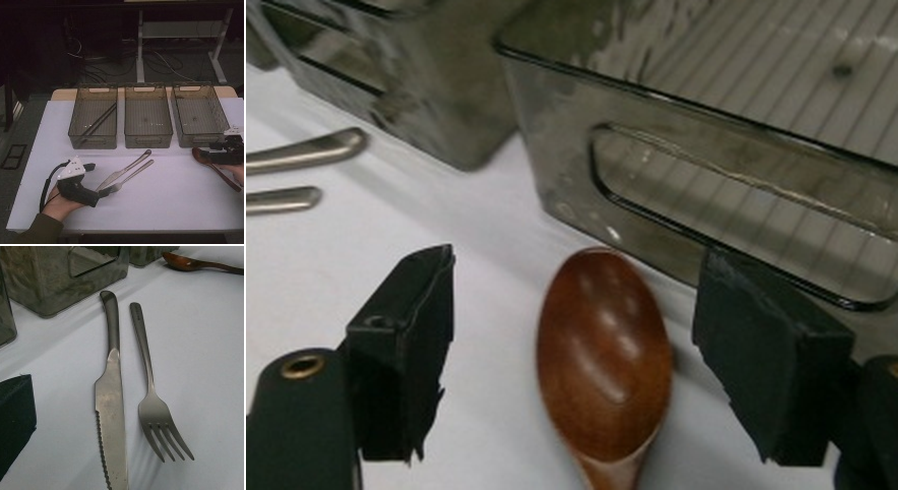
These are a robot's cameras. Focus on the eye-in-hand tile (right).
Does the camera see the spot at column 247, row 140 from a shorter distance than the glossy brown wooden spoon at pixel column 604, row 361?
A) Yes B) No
B) No
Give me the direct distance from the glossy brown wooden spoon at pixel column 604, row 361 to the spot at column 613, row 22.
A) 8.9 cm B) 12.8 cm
B) 12.8 cm
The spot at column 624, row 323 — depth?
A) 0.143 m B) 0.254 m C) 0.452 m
A) 0.143 m
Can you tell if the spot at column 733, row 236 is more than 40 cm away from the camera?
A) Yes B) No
B) No
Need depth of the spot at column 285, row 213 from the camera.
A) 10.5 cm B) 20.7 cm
B) 20.7 cm
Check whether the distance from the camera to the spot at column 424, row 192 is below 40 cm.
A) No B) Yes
B) Yes
